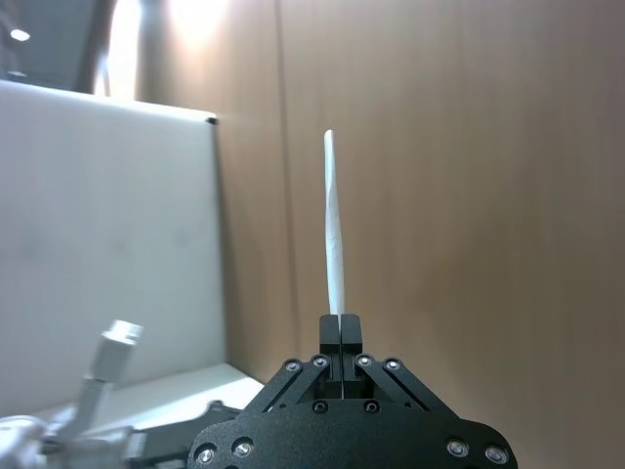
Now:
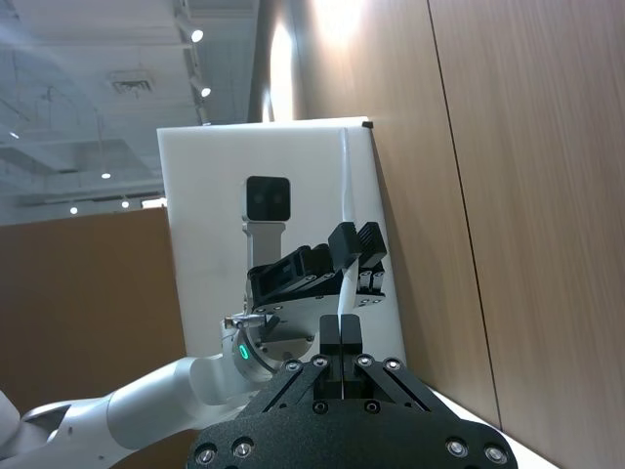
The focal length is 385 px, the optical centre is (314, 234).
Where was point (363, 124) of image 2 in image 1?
[208, 120]
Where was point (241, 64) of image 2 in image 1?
[74, 18]
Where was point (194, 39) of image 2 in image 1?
out of view
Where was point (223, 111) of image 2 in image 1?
[41, 63]
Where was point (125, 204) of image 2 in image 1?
out of view
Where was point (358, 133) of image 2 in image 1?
[202, 127]
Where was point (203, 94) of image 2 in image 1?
[16, 36]
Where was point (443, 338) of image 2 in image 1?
[261, 328]
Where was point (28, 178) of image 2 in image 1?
out of view
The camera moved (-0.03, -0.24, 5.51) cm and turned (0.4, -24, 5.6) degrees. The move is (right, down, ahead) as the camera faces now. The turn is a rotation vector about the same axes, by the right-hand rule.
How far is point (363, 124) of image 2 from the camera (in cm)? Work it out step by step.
Same point in image 1: (208, 120)
Lens distortion: small
Corrected for the turn = (208, 120) rotated by (-0.4, 24, -5.6) degrees = (362, 129)
Disparity in y = 129 - 124 = 5 px, too small to triangulate
Estimated depth: about 101.7 cm
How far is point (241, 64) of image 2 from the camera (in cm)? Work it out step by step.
Same point in image 1: (74, 18)
Lens distortion: small
Corrected for the turn = (74, 18) rotated by (-0.4, 24, -5.6) degrees = (245, 67)
Disparity in x = 245 - 241 = 4 px, too small to triangulate
Estimated depth: about 341.4 cm
